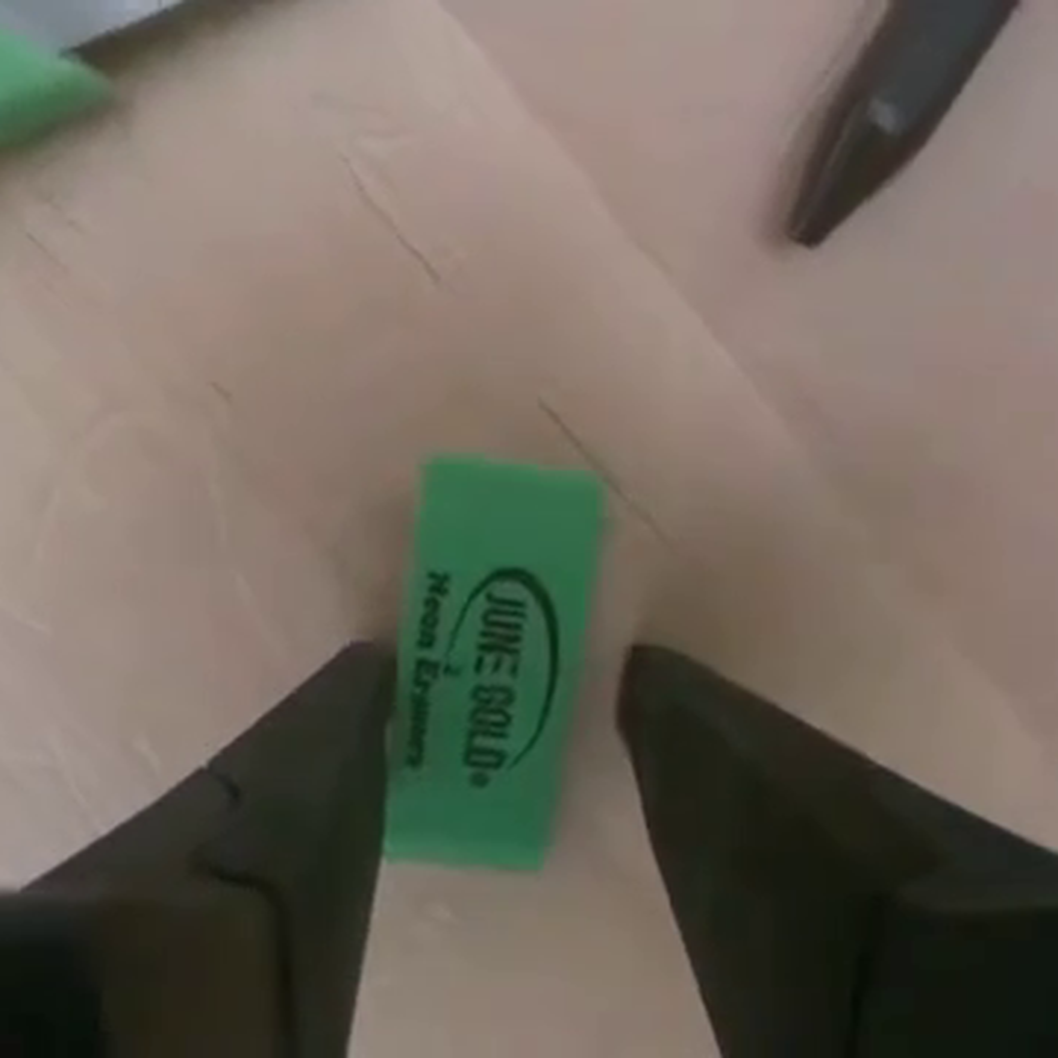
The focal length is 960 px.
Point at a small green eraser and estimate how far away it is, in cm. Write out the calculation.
Position in the image: (498, 662)
Opposite edges: (454, 861), (520, 464)
Size in the image = sqrt((520 - 454)**2 + (861 - 464)**2) = 402 px
Physical size ~ 4.2 cm
Depth = focal length * physical size / size in the image = 960 * 4.2 / 402 = 10.0 cm
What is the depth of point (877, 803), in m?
0.066
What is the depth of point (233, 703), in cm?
9.9
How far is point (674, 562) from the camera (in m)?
0.097
